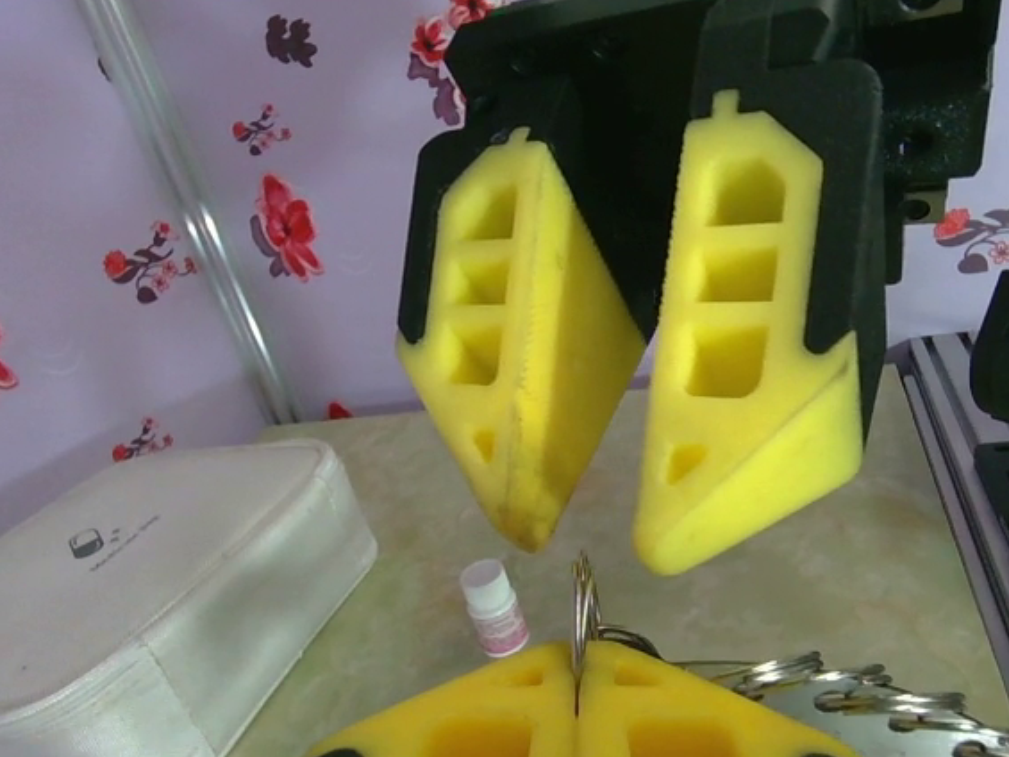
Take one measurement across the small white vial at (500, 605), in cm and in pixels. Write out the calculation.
Physical size ≈ 2.7 cm
Opposite edges: (471, 615), (517, 600)
Size in the image = √((517 - 471)² + (615 - 600)²) = 48 px
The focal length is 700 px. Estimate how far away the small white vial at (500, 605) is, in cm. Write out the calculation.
Distance = focal length × physical size / size in the image = 700 × 2.7 / 48 = 39.4 cm
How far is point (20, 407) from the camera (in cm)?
61.4
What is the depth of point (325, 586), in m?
0.466
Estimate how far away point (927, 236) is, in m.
0.616
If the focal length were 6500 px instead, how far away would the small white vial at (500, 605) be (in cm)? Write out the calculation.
Distance = focal length × physical size / size in the image = 6500 × 2.7 / 48 = 365.6 cm
